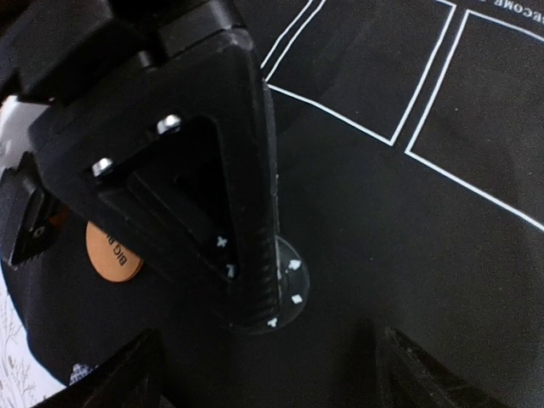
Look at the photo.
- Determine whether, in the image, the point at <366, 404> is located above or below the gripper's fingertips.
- Below
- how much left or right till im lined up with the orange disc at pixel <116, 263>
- 8.7 cm to the left
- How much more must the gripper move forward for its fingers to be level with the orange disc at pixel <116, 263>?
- Roughly 5.2 cm
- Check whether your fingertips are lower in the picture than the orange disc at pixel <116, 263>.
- Yes
